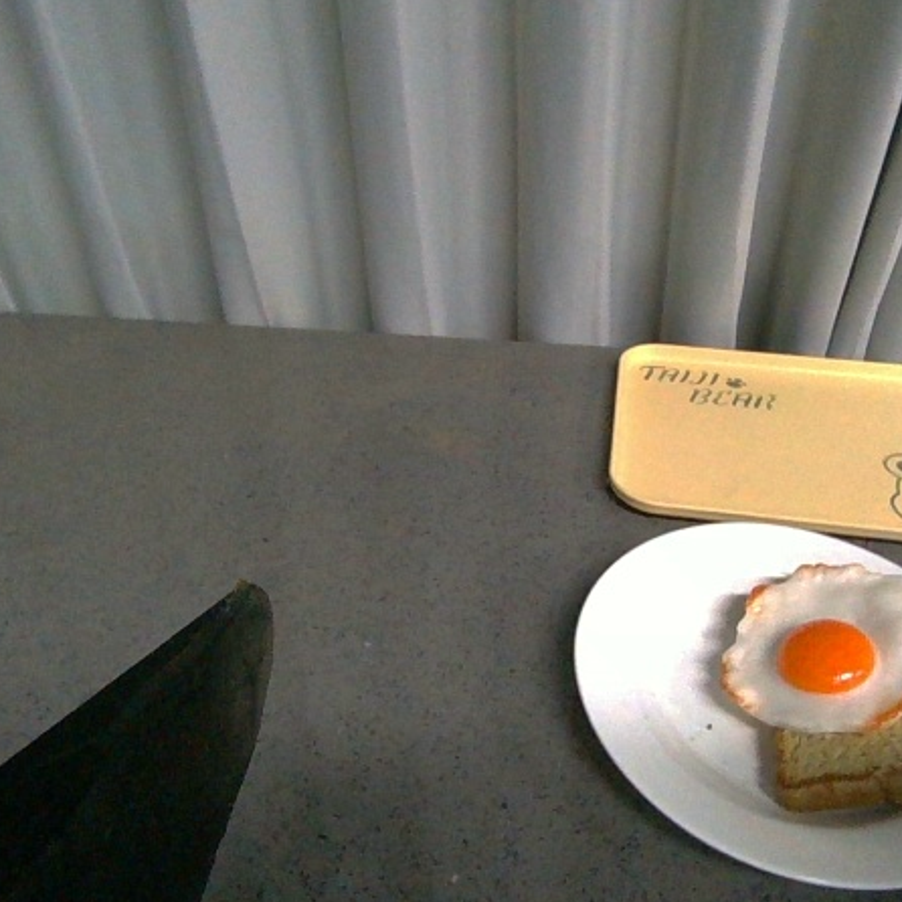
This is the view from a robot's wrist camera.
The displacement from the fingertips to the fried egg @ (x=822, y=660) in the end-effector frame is 12.2 cm right, 18.3 cm down and 17.5 cm forward.
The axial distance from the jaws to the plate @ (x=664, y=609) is 24.0 cm.
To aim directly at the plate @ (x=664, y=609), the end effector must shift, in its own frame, down.
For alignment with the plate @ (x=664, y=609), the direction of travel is right.
